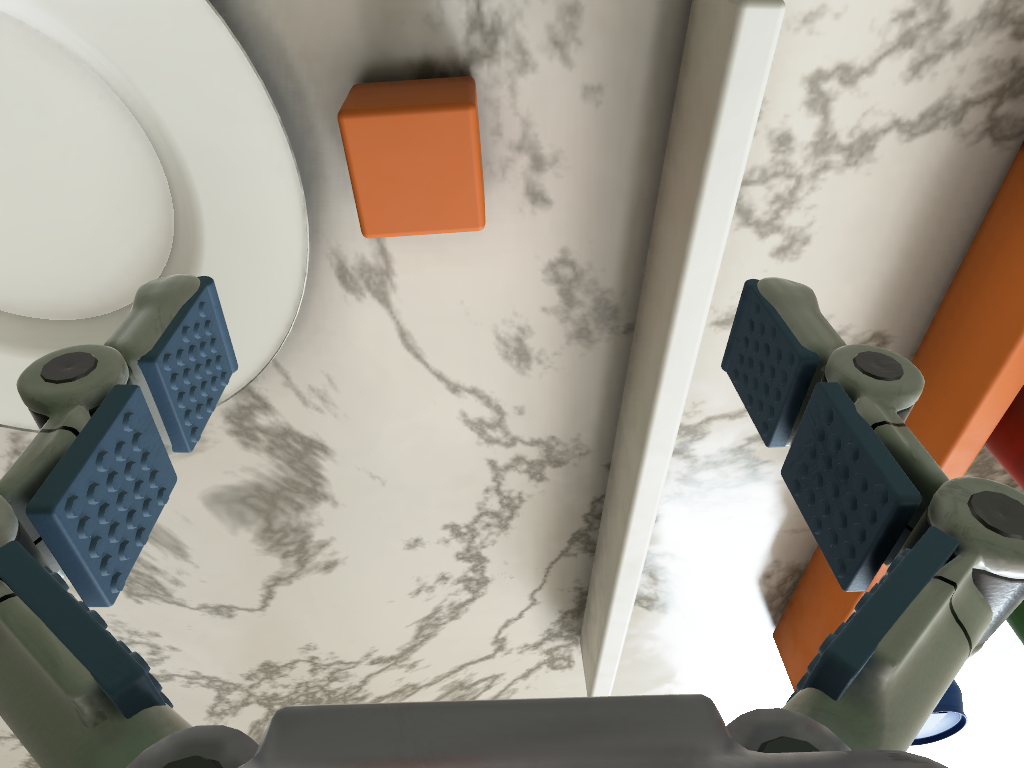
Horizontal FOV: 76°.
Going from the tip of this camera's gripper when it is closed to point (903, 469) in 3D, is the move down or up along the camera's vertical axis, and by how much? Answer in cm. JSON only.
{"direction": "down", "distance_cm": 2.6}

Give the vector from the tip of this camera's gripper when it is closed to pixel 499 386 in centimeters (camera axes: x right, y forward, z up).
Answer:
(-0.1, 22.4, -1.5)

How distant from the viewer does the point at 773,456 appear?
0.409 meters

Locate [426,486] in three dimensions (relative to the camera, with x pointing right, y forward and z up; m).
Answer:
(-0.054, 0.411, -0.064)

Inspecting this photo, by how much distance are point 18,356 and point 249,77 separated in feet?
0.618

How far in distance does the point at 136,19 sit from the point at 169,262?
0.105 meters

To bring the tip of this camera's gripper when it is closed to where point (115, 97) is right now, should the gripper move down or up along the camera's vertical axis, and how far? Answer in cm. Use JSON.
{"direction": "up", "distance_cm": 9.9}

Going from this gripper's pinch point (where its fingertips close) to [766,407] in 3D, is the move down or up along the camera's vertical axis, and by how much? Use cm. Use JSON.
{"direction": "down", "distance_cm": 1.8}

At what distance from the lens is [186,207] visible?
279 mm

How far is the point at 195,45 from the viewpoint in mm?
234

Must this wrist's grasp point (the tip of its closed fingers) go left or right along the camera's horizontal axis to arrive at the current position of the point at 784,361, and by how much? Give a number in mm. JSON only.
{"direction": "right", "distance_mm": 55}

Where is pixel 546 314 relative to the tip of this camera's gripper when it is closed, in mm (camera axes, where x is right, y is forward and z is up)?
(23, 196, 22)

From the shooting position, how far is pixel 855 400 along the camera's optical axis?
0.351ft

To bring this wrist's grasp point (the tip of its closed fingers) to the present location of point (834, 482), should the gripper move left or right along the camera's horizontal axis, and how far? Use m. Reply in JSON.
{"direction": "right", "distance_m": 0.057}

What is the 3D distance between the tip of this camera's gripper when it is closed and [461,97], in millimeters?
134

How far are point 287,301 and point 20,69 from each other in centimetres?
12.8

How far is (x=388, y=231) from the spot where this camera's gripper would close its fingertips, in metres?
0.137

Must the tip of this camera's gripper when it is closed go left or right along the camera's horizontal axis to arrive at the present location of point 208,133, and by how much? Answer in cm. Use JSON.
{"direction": "left", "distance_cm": 11.2}

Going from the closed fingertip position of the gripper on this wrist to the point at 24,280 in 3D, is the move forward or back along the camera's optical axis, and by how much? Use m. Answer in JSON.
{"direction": "forward", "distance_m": 0.165}

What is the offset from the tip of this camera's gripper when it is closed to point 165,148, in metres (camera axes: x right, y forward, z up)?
(-0.133, 0.124, 0.081)
